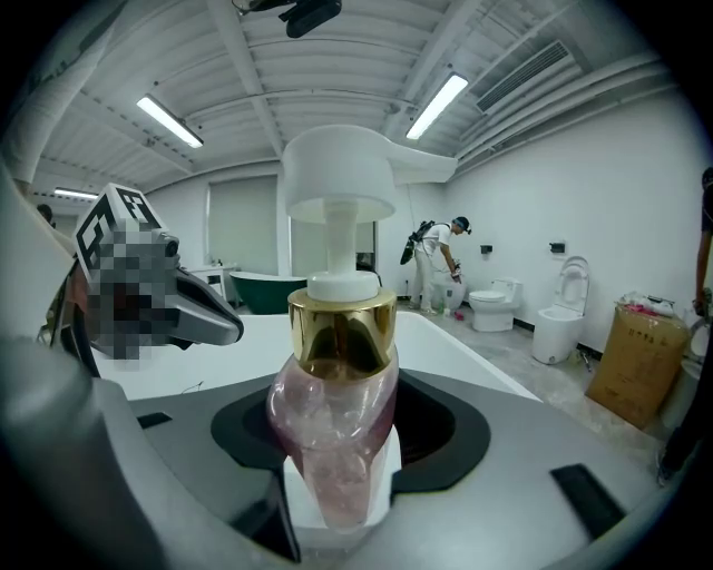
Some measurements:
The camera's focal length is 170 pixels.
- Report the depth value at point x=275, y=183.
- About 2711 millimetres.
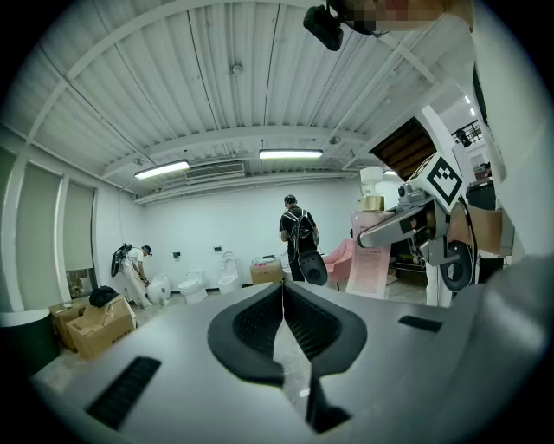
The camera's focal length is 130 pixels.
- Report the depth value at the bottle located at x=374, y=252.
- About 146 millimetres.
